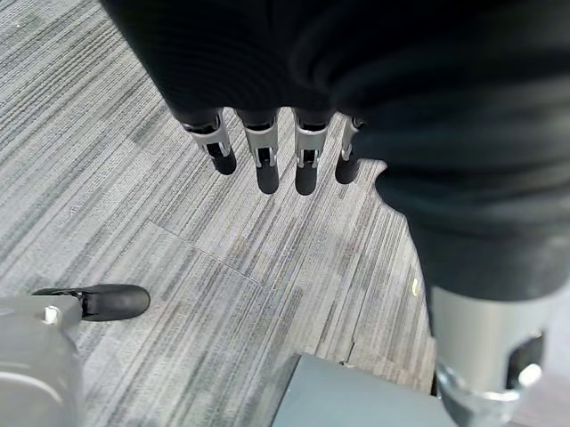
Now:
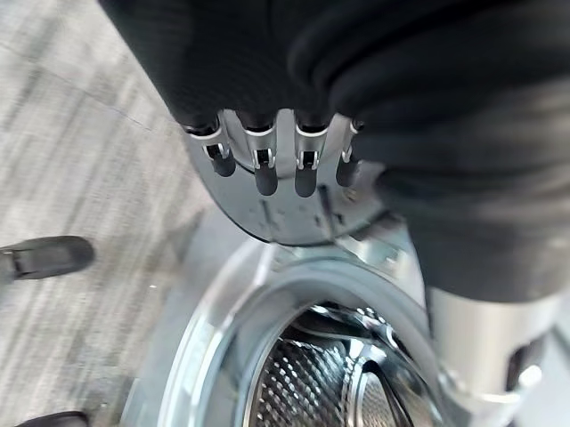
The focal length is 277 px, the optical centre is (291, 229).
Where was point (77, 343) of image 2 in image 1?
out of view
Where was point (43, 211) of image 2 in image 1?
[165, 378]
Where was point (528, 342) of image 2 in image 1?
on the gripper
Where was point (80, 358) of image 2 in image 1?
out of view
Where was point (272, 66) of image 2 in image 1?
on the gripper
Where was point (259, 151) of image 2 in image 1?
on the gripper
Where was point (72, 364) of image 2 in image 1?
out of view
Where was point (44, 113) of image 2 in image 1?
[181, 291]
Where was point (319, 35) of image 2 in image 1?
on the gripper
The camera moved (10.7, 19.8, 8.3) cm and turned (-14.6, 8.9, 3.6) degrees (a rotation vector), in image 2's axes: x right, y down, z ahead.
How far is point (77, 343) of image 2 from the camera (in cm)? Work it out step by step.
Same point in image 1: out of view, so can't triangulate
Depth by eye ≈ 50.0 cm
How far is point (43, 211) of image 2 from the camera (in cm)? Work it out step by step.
Same point in image 1: (165, 378)
Lens distortion: small
Without the rotation = (165, 378) rotated by (14.6, -8.9, -3.6) degrees = (133, 313)
Disparity in y = 313 - 211 = 102 px
Pixels from centre = 313 - 229 = 84 px
Depth = (focal length × move down - pixels from centre × move ahead) / disparity = (277 × 19.8 - 84 × 8.3) / 102 = (5484.6 - 697.2) / 102 = 4787.4 / 102 = 46.9 cm
